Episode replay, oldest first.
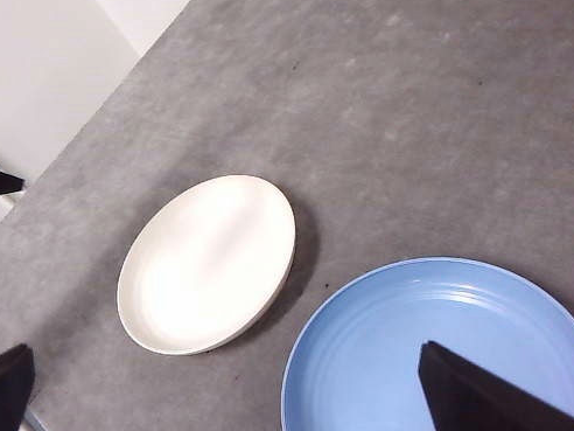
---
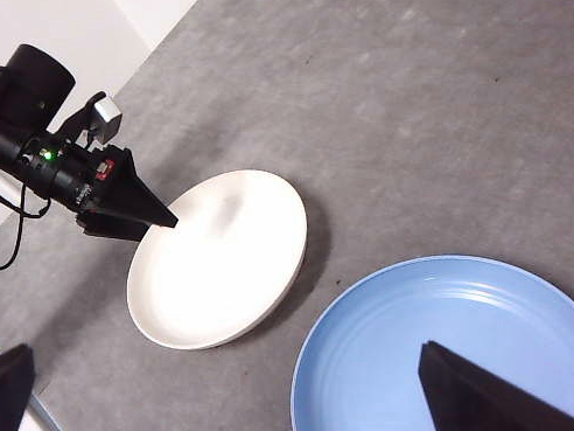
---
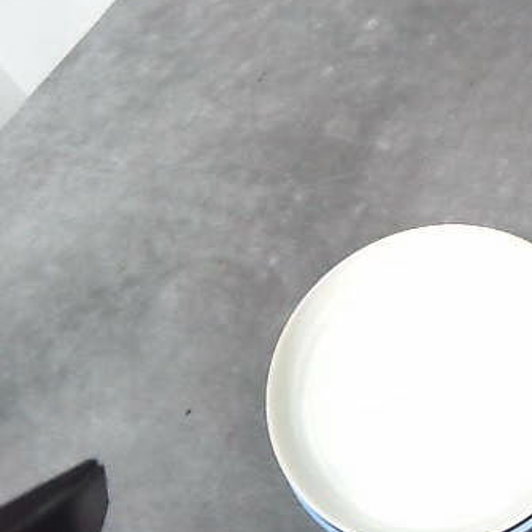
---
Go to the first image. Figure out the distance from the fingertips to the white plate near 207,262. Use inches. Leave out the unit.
16.1
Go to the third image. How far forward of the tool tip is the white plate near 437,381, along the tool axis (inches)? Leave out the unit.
11.3
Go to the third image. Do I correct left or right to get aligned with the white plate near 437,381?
right
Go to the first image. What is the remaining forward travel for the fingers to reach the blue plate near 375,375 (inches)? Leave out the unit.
8.2
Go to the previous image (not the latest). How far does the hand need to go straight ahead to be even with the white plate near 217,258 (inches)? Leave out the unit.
14.8
